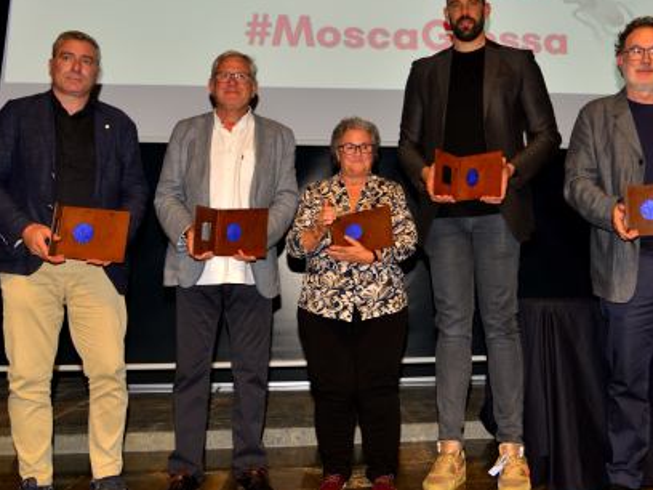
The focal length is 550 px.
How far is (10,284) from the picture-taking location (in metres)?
2.14

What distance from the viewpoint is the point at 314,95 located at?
3549 mm

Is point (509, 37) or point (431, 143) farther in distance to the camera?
point (509, 37)

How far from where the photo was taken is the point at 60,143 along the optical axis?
2261 mm

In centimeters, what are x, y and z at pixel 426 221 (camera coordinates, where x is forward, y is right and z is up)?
(227, 42, 10)

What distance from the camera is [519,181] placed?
85.0 inches

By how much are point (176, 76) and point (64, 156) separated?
1482 millimetres

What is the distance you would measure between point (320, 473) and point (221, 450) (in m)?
0.71

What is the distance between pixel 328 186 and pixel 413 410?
1617mm

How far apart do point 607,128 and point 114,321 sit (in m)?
2.12

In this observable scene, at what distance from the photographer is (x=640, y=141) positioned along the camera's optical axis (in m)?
2.11

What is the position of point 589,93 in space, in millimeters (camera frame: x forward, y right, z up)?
(3490, 1744, 1001)

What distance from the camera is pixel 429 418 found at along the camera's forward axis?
3.08m

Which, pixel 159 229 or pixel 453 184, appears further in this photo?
pixel 159 229

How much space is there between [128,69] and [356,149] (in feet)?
6.59

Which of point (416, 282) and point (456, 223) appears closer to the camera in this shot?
point (456, 223)

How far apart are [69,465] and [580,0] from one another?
4.07 m

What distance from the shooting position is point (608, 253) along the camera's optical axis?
208 cm

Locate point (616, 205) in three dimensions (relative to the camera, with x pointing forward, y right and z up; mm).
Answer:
(1990, 1098, 148)

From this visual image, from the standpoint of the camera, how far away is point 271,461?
2.77m

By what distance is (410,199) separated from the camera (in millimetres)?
3899
